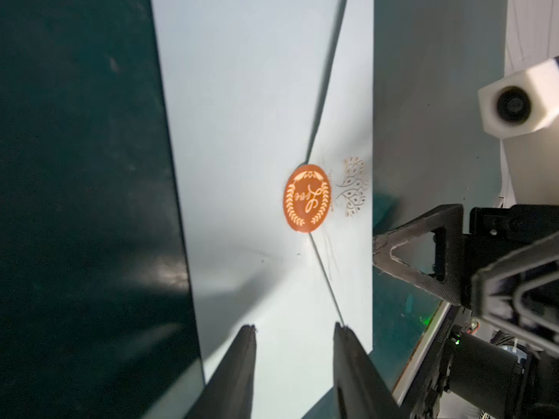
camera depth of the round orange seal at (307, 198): 118 mm
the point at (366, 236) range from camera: 157 mm
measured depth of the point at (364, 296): 167 mm
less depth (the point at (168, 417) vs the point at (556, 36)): The point at (168, 417)
